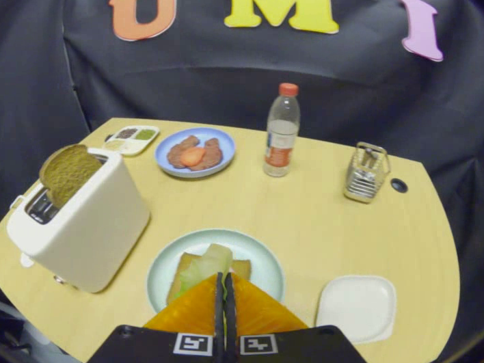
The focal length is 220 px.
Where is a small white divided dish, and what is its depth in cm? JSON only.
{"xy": [358, 297], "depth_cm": 25.8}
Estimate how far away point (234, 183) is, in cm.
49.5
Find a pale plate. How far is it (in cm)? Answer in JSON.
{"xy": [249, 250], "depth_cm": 33.9}
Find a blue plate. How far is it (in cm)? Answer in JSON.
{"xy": [204, 132], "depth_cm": 63.3}
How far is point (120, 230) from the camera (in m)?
0.316
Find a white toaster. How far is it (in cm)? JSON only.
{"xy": [78, 238], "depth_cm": 23.2}
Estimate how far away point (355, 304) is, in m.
0.248
